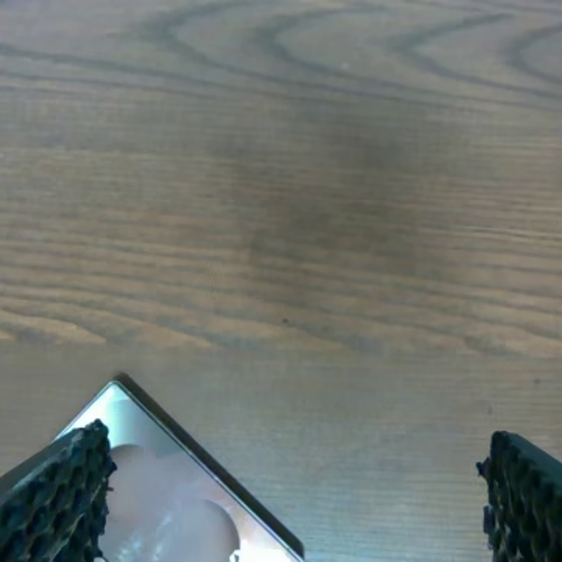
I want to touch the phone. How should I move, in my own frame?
Left: 7.3 centimeters, down: 18.5 centimeters, forward: 13.6 centimeters.
